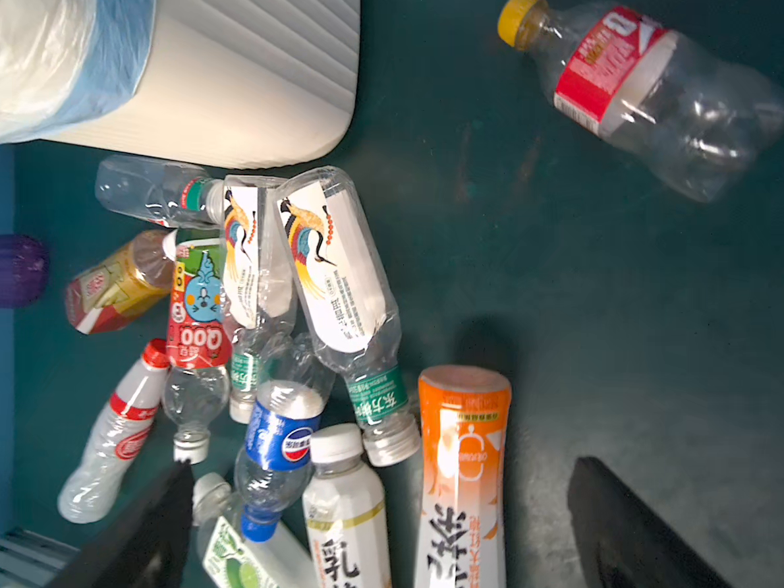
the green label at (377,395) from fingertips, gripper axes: right by 0.2 inches, down by 6.0 inches, forward by 6.8 inches
